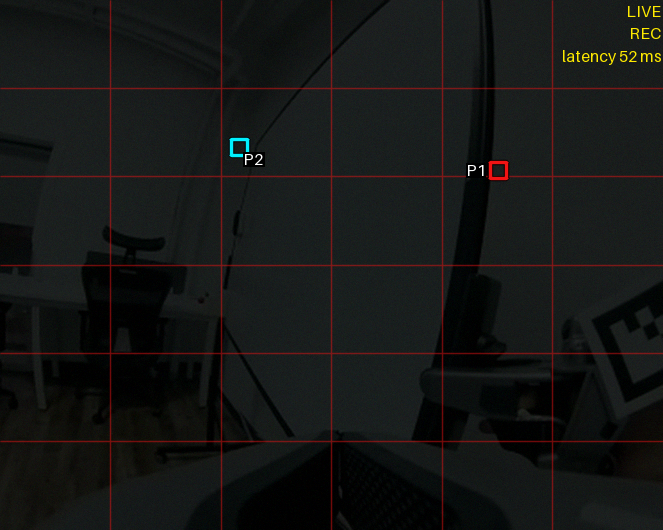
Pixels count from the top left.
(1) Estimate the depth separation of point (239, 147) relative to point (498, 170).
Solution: 1.78m
